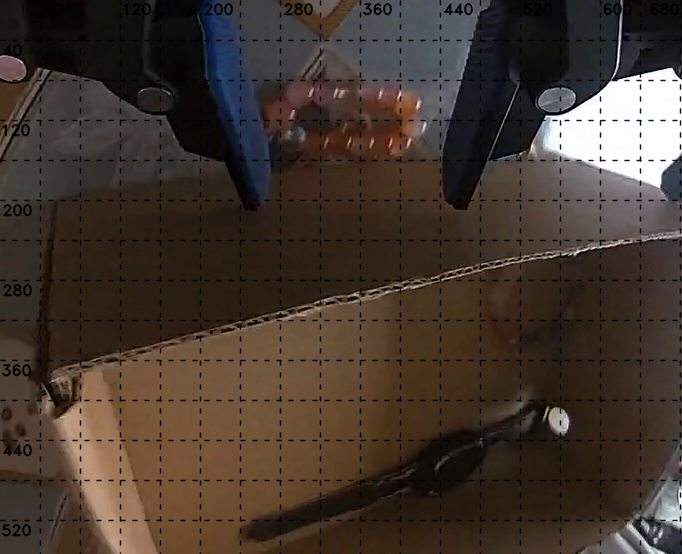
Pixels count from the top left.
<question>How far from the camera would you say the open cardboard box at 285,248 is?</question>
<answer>10.1 cm</answer>
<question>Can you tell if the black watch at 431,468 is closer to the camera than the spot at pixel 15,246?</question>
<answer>nope</answer>
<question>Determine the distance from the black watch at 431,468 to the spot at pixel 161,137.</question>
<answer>22.1 cm</answer>
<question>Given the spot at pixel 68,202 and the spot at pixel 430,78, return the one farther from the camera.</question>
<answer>the spot at pixel 430,78</answer>
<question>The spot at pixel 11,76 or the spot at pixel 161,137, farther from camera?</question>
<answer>the spot at pixel 161,137</answer>
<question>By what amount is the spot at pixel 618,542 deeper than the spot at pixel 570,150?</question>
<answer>116.5 cm</answer>
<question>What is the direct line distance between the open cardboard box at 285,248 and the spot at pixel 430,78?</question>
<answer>11.9 cm</answer>
